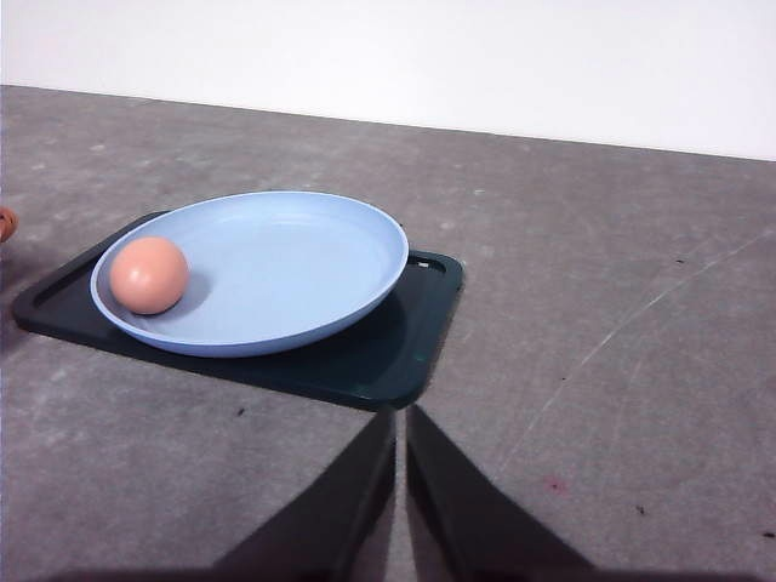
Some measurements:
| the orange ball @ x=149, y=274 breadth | 0.05 metres |
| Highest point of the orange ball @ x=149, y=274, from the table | 0.05 metres |
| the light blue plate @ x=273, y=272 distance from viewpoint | 0.39 metres |
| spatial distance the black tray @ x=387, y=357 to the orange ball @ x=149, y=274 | 0.15 metres |
